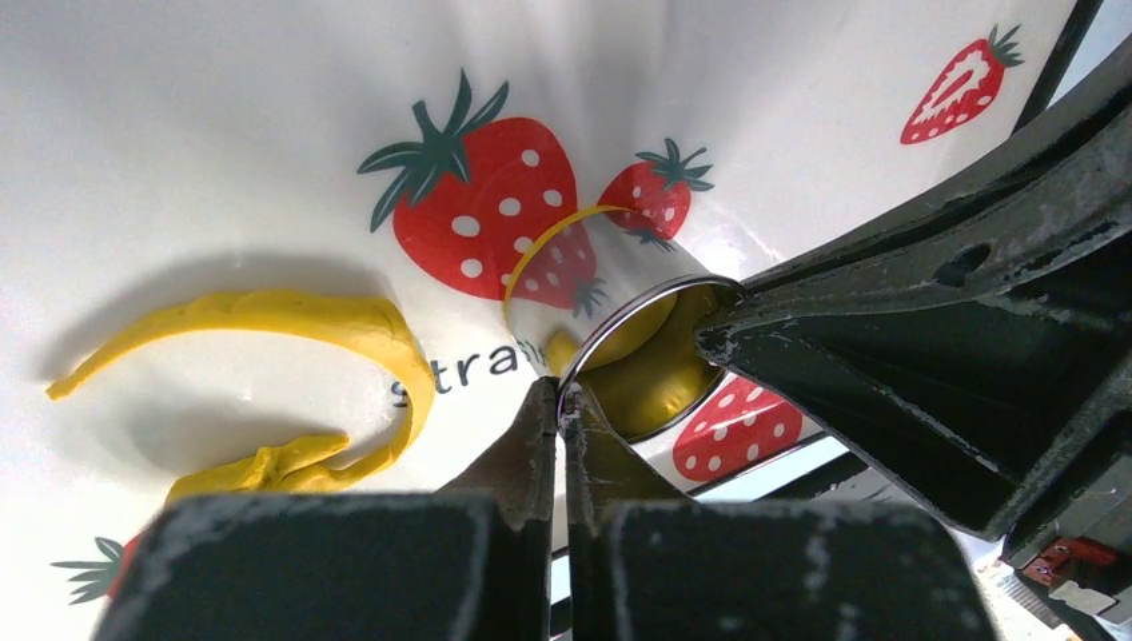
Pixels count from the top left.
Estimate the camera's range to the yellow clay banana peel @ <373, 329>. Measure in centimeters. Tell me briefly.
Estimated at 13.6 cm.
